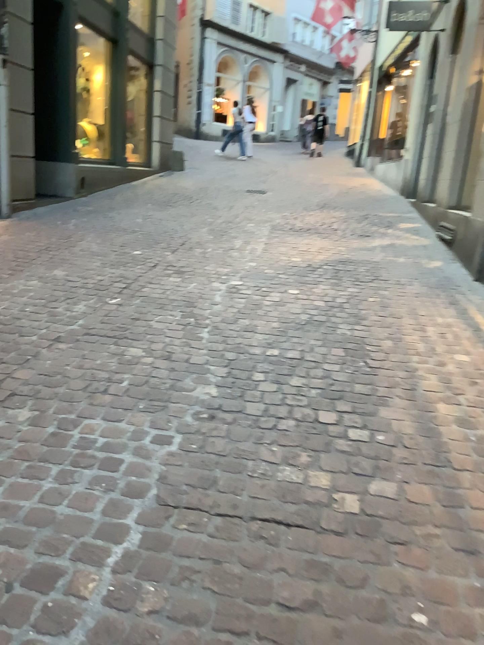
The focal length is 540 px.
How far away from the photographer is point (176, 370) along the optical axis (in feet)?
8.75

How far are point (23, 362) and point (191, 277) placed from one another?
5.99 ft

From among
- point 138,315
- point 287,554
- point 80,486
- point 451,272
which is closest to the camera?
point 287,554

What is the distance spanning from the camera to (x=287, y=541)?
1.60 meters

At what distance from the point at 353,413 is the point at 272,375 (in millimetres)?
482

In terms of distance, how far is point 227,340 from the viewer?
121 inches

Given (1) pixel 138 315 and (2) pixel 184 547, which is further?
(1) pixel 138 315

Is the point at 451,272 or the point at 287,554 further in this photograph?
the point at 451,272

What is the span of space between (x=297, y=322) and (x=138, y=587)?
220 centimetres

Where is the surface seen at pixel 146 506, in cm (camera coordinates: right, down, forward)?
(-30, 61, 171)

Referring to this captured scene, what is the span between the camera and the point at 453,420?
91.6 inches

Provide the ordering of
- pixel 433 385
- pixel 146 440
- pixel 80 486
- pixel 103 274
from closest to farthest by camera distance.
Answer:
pixel 80 486, pixel 146 440, pixel 433 385, pixel 103 274

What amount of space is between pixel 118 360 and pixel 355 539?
1.54 m

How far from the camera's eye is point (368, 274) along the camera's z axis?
179 inches

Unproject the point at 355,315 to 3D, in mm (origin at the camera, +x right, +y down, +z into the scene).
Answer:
(764, -3, 3584)

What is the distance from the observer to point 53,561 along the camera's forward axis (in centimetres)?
147

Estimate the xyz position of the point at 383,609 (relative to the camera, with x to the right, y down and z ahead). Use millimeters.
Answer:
(366, 758, 1381)

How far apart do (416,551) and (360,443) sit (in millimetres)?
575

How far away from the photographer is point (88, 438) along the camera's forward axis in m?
2.05

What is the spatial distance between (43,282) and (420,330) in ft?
8.70

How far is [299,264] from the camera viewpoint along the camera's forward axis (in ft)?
15.6

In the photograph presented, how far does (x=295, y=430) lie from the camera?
2191 mm

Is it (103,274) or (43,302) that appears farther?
(103,274)
